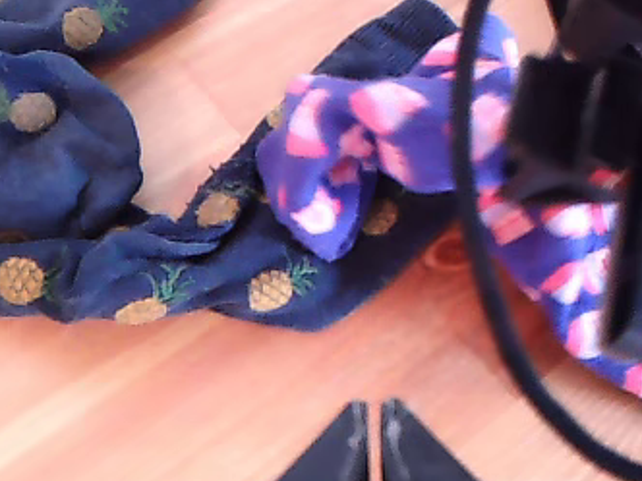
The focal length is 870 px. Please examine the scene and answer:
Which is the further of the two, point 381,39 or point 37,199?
point 381,39

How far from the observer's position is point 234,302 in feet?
0.921

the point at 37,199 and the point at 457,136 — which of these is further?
the point at 37,199

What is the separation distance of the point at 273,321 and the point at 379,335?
1.56 inches

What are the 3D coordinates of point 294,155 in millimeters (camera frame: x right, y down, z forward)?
(-8, -26, 262)

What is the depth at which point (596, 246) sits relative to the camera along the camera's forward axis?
28.2 centimetres

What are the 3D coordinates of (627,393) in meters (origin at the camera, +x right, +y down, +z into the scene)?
(0.109, 0.054, 0.308)

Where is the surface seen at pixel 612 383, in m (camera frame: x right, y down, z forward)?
(0.103, 0.051, 0.309)

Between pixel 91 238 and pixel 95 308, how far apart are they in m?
0.037

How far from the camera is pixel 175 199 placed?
0.319 metres

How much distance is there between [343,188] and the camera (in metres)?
0.277

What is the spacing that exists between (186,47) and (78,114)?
0.236 ft

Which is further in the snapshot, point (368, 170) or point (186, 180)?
point (186, 180)

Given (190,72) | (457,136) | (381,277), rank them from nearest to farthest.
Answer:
(457,136) < (381,277) < (190,72)

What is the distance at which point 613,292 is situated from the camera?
0.584ft

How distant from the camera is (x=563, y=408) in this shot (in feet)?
0.972

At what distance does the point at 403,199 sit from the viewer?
0.317m

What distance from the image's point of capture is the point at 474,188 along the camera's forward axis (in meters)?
0.252

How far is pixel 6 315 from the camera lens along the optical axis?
27.4cm

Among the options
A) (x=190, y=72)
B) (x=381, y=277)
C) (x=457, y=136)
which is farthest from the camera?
(x=190, y=72)

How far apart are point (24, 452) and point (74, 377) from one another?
27 millimetres

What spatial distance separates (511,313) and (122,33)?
0.570ft

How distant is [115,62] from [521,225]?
6.57 inches
